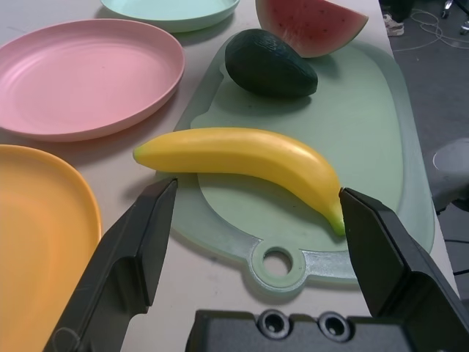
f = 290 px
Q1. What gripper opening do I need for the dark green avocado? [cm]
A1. 5.4 centimetres

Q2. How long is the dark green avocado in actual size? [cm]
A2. 8.9 centimetres

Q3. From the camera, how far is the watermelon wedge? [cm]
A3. 31.6 centimetres

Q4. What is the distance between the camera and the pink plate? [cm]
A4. 30.1 centimetres

